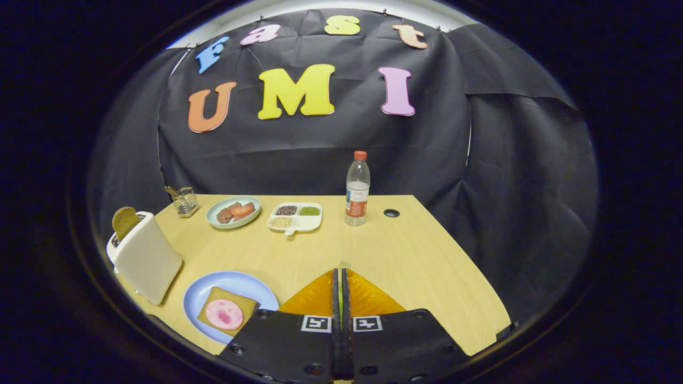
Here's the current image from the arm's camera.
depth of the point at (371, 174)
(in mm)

820 mm, roughly.

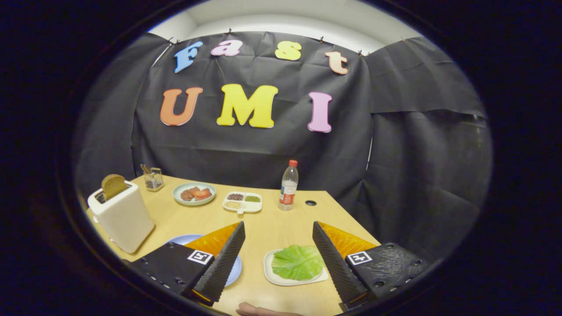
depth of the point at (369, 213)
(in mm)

813 mm, roughly.

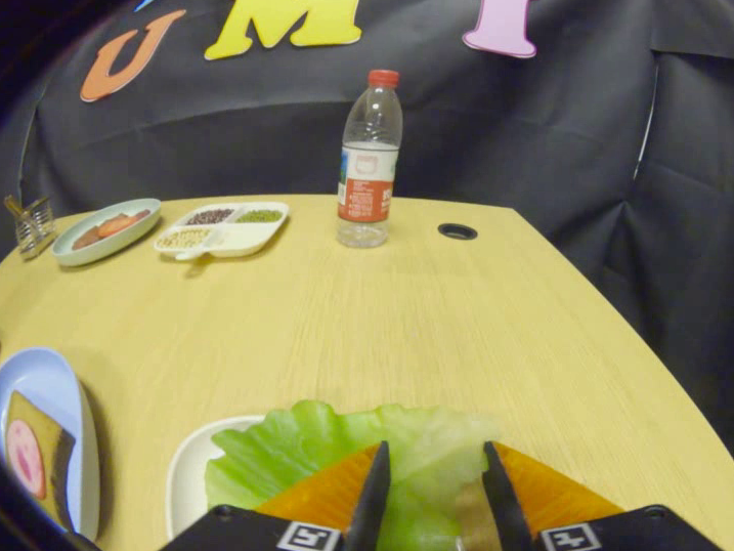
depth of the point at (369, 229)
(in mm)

392 mm, roughly.

